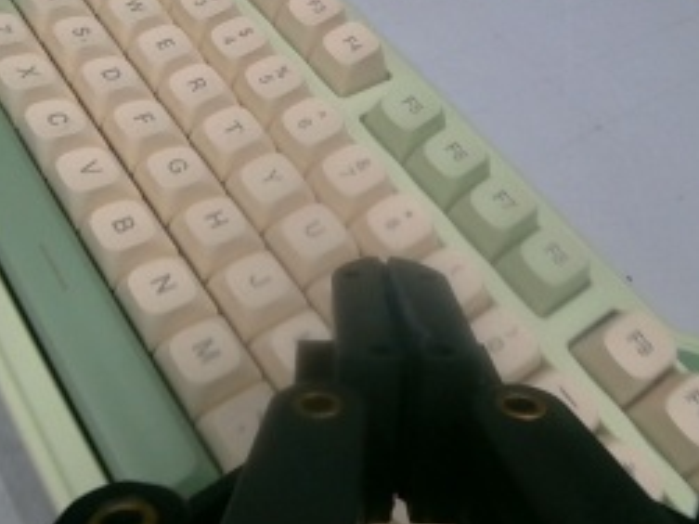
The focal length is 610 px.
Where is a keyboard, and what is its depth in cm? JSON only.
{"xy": [162, 132], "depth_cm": 15.6}
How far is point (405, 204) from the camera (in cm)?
15.2
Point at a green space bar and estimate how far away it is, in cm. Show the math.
Location: (143, 438)
Edge pixels: (28, 319), (98, 278)
Size in pixels = sqrt((98 - 28)^2 + (319 - 278)^2) = 81 px
True size ≈ 1.7 cm
Distance = focal length * true size / size in pixels = 610 * 1.7 / 81 = 12.8 cm
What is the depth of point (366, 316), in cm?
9.1
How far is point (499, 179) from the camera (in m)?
0.16
